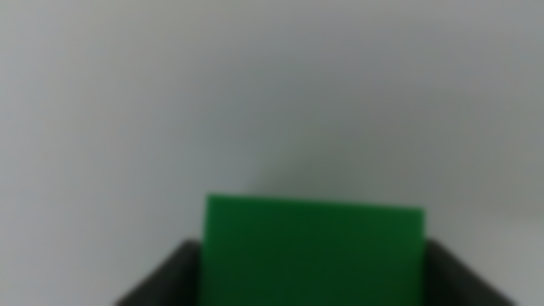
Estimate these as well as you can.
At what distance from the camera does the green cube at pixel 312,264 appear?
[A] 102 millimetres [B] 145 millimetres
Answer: [A] 102 millimetres
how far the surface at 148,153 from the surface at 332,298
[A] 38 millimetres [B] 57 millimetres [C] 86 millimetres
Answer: [C] 86 millimetres
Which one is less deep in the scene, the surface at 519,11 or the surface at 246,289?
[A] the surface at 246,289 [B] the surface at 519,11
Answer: [A] the surface at 246,289
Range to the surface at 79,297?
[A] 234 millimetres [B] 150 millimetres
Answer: [B] 150 millimetres
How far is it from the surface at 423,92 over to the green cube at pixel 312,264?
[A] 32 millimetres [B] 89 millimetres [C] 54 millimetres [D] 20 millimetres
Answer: [B] 89 millimetres
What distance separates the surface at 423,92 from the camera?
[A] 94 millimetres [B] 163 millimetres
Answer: [B] 163 millimetres
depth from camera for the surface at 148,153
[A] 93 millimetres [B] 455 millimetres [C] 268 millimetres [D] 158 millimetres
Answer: [D] 158 millimetres
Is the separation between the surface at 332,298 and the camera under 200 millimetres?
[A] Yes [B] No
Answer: [A] Yes
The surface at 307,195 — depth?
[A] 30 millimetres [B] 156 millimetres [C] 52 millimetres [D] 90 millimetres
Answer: [B] 156 millimetres
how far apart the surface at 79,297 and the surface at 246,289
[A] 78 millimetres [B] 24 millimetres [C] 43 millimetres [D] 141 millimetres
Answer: [A] 78 millimetres
